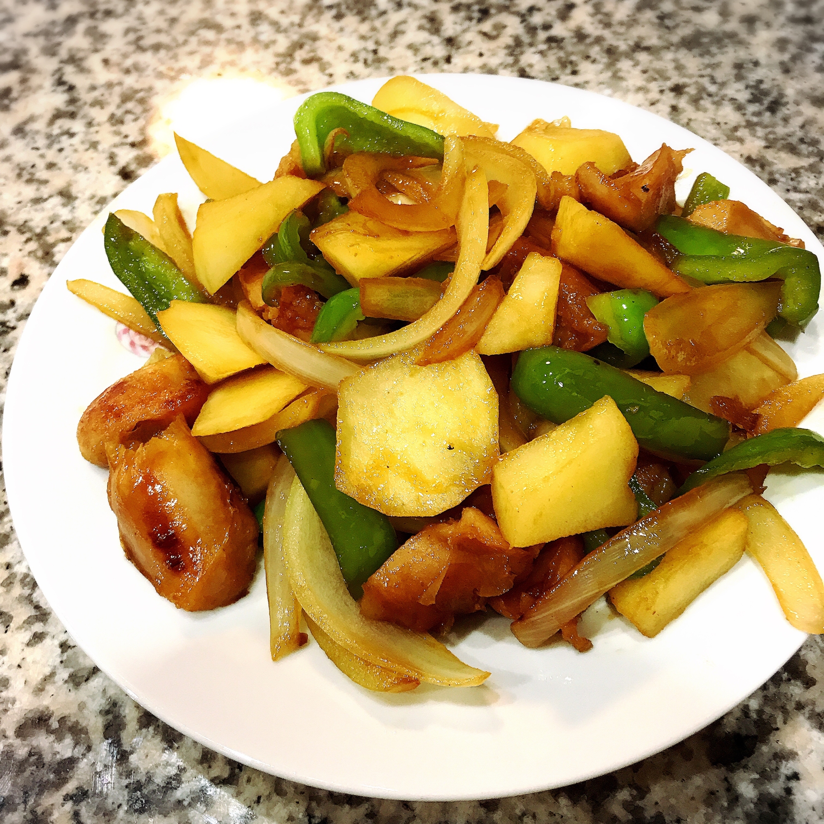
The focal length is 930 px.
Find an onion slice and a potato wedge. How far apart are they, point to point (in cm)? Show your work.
Onion slice: at (627, 556), depth ≈ 23.1 cm
Potato wedge: at (415, 433), depth ≈ 23.9 cm
Gap across the image ≈ 6.1 cm
Depth gap = 23.9 − 23.1 = 0.8 cm
Distance = √(gap across the image² + depth gap²) = √(6.1² + 0.8²) = 6.2 cm
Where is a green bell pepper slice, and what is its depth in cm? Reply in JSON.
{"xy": [634, 399], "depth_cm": 24.1}
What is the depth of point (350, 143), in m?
0.294
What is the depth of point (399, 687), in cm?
22.2
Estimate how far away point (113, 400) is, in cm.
26.6
